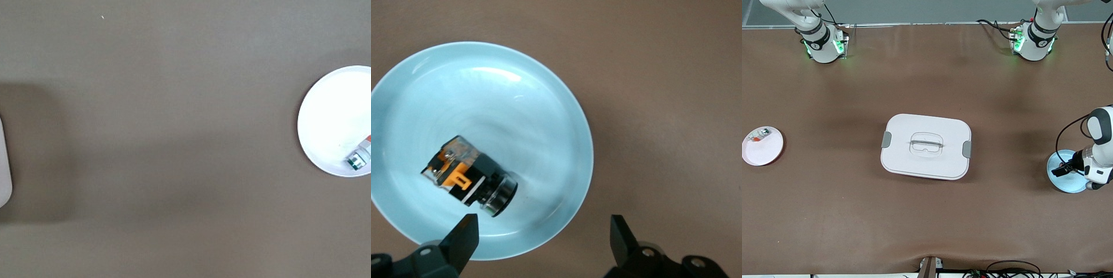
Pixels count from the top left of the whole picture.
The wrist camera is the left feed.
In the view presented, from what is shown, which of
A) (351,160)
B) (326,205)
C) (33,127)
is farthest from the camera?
(33,127)

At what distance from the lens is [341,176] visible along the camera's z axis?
591 mm

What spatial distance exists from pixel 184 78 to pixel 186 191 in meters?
0.198

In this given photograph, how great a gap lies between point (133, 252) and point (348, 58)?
514 mm

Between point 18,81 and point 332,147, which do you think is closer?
point 332,147

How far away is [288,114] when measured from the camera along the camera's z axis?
60.3 cm

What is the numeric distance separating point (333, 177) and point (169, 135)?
29.7 centimetres

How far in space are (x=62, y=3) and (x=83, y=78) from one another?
4.64 inches

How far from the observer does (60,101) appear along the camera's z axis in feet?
2.138

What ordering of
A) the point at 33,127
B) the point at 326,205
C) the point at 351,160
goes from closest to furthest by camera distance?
1. the point at 351,160
2. the point at 326,205
3. the point at 33,127

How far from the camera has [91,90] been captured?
641mm

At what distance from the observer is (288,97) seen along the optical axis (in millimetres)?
599

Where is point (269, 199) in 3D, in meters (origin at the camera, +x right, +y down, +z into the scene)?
(0.151, 0.108, 0.630)

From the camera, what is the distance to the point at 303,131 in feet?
1.945

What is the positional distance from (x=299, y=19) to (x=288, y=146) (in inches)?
8.19

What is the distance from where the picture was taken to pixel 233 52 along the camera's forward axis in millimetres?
600

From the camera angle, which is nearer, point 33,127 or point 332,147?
point 332,147

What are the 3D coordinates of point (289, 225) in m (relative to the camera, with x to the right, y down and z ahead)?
(0.189, 0.157, 0.633)

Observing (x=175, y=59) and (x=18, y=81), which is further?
(x=18, y=81)

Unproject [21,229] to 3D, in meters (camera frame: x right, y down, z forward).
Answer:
(-0.307, 0.171, 0.703)

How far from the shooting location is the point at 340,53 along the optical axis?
1.892 feet

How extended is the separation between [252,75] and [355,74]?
16.8 centimetres

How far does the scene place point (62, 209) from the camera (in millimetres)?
685
